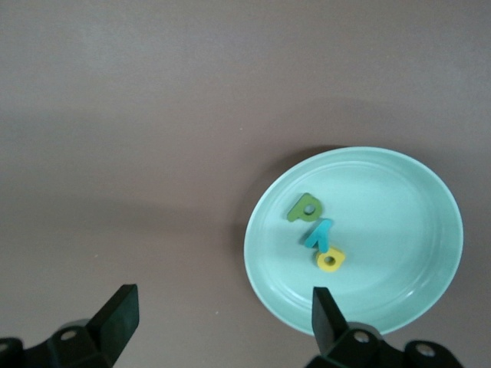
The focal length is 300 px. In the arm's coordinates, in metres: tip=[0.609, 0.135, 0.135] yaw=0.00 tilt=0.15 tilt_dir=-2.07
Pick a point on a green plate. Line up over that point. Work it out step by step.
Green plate: at (399, 200)
Where the gripper would land: (245, 210)
Gap right in the image ≈ 0.145 m
Gap up in the image ≈ 0.014 m
Image right, in the arm's axes = (cos(yaw), sin(yaw)) = (cos(0.00), sin(0.00)) = (1.000, 0.000)
Image up, in the arm's axes = (-sin(yaw), cos(yaw)) = (0.000, 1.000)
Move = gap right * image right + gap up * image up = 0.145 * (1.000, 0.000) + 0.014 * (0.000, 1.000) = (0.145, 0.014) m
Goal = tip + move = (0.609, 0.135) + (0.145, 0.014) = (0.754, 0.149) m
Length of the move = sqrt(0.145^2 + 0.014^2) = 0.146 m
Already lined up (within 0.02 m)? 0.146 >= 0.02, so no
